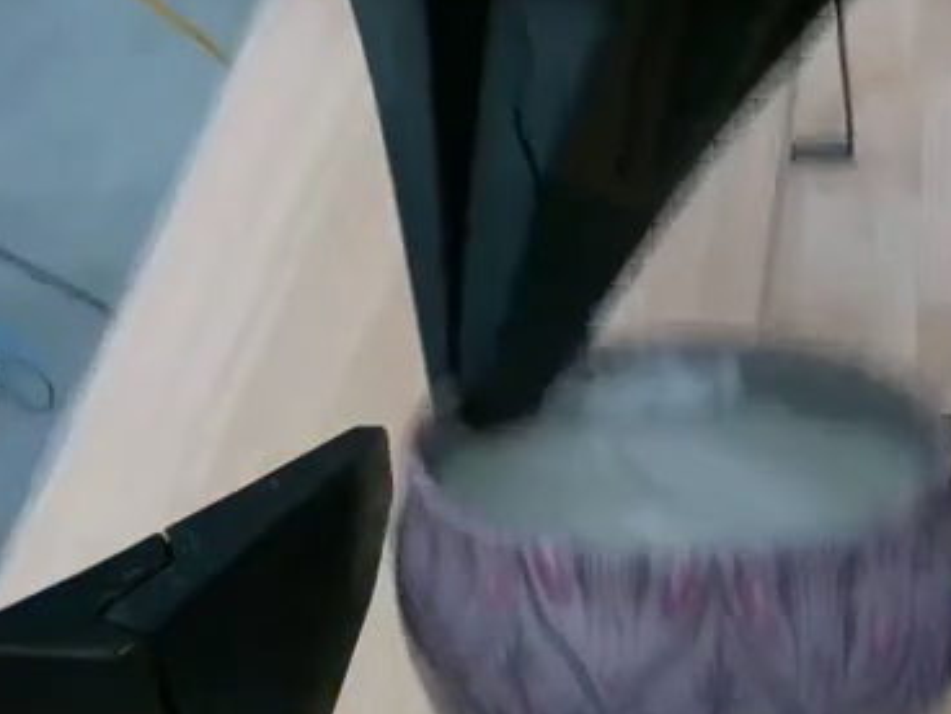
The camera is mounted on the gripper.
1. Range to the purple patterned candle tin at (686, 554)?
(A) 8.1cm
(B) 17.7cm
(A)
